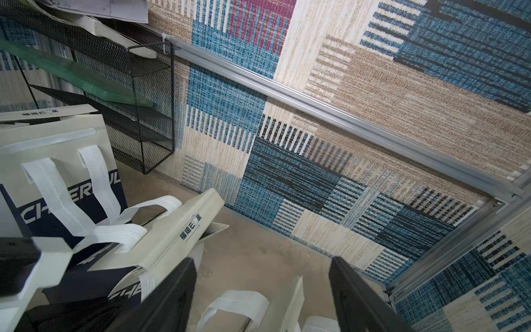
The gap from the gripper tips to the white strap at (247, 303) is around 5.7in.
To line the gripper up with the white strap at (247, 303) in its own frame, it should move 0.7in to the left and 5.2in down.
